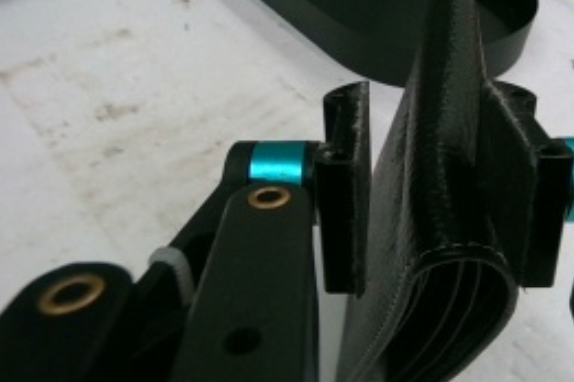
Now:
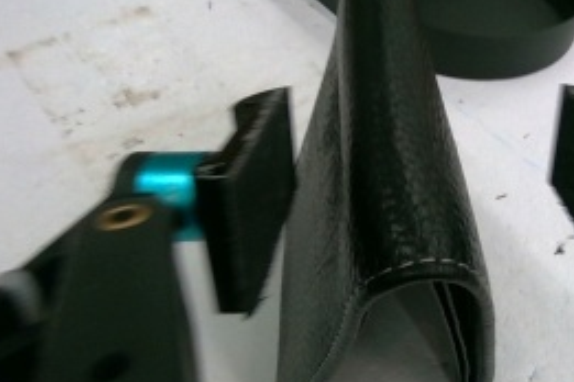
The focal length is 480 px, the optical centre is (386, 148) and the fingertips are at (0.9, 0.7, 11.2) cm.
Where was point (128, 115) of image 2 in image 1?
[109, 127]
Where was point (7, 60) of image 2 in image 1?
out of view
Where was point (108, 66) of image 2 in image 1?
[91, 84]
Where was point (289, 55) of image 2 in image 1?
[259, 71]
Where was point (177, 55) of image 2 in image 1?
[155, 73]
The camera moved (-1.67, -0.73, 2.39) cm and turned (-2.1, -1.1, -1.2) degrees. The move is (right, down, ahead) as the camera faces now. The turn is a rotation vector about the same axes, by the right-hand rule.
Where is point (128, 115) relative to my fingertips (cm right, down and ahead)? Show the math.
Match in image 1: (109, 127)
Lens distortion: small
With the camera's turn undone = (109, 127) rotated by (2.1, 1.1, 1.2) degrees = (121, 104)
Shift in y = 104 - 115 = -11 px
Pixels from centre = 104 - 148 = -44 px
Depth = (focal length × move down - pixels from centre × move ahead) / shift = (480 × (-0.73) - (-44) × 2.39) / (-11) = (-350.4 - (-105.16)) / (-11) = -245.24 / (-11) = 22.3 cm
Right of the camera = (x - centre x) × depth / focal length = (128 - 386) × 22.3 / 480 = -12.0 cm
Down from the camera = (y - centre y) × depth / focal length = (115 - 148) × 22.3 / 480 = -1.5 cm
Offset = (right, down, depth) - fingertips = (-12.0, -1.5, 22.3) - (0.9, 0.7, 11.2) = (-12.9, -2.2, 11.1) cm
Between the fingers? no
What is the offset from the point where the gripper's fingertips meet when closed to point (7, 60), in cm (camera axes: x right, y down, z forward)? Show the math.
Match in image 1: out of view, so can't triangulate
Depth by eye ≈ 24.5 cm
Right of the camera ≈ -19.6 cm
Down from the camera ≈ -4.6 cm
Offset = (right, down, depth) - fingertips = (-19.6, -4.6, 24.5) - (0.9, 0.7, 11.2) = (-20.5, -5.3, 13.3) cm
Between the fingers? no
